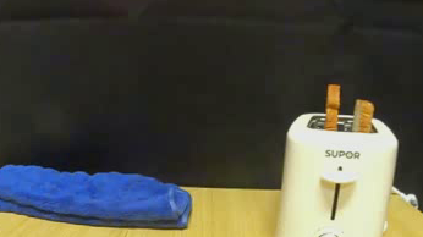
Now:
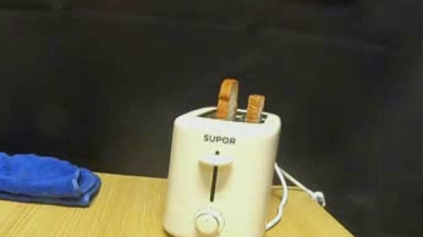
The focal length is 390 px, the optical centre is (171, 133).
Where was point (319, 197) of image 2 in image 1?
[413, 200]
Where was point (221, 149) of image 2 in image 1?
[345, 165]
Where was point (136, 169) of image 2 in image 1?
[224, 181]
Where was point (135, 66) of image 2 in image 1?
[225, 73]
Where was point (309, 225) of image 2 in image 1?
[417, 233]
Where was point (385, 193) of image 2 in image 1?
out of view
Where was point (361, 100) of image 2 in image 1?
out of view
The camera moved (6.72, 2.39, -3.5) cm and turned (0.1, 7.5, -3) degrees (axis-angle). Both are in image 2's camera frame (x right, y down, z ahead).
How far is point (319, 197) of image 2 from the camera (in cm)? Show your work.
Match in image 1: (413, 200)
Lens distortion: too large to triangulate
Depth ≈ 62.4 cm
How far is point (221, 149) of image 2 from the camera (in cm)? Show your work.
Match in image 1: (345, 165)
Lens distortion: too large to triangulate
Depth ≈ 40.9 cm
